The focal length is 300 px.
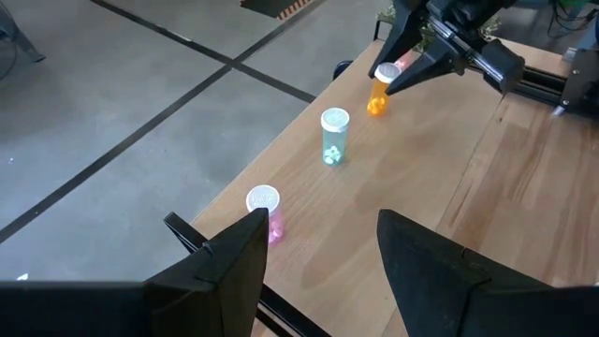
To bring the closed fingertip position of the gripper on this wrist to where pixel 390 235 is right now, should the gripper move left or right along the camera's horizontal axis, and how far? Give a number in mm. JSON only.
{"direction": "right", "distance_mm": 18}

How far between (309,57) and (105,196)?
1505 mm

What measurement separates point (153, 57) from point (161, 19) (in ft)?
1.781

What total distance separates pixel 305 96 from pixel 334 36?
69.7cm

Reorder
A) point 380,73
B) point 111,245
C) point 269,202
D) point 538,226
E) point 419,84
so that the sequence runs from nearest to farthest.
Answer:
point 269,202
point 380,73
point 419,84
point 538,226
point 111,245

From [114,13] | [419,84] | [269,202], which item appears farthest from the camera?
[114,13]

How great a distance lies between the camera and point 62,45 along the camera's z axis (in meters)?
2.299

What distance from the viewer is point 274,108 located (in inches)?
71.38

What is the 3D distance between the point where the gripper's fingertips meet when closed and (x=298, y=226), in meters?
0.182

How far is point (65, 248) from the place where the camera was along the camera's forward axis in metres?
1.359

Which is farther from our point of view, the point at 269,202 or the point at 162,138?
the point at 162,138

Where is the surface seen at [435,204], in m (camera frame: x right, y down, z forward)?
(0.132, 0.033, 0.297)

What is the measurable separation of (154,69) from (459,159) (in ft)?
7.315

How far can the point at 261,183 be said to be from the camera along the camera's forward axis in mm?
319

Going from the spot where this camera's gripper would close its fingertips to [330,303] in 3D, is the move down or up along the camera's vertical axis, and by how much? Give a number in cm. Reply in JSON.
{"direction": "down", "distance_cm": 8.9}

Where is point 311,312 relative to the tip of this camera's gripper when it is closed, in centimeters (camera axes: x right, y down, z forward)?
(-0.2, 9.4, 13.3)

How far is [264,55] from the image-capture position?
7.003 feet

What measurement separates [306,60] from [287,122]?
0.599 m

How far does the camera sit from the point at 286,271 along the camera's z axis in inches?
10.35

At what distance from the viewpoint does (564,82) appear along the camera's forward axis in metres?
0.575

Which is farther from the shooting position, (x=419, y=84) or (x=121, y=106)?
(x=121, y=106)

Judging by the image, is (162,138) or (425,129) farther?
(162,138)

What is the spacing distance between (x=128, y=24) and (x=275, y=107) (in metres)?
1.623

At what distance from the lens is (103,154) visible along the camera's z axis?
1662 millimetres

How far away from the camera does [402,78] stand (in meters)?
0.327

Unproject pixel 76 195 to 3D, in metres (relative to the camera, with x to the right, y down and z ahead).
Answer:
(-1.136, 0.121, 1.515)

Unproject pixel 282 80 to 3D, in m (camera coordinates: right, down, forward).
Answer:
(-0.124, -0.591, 1.965)
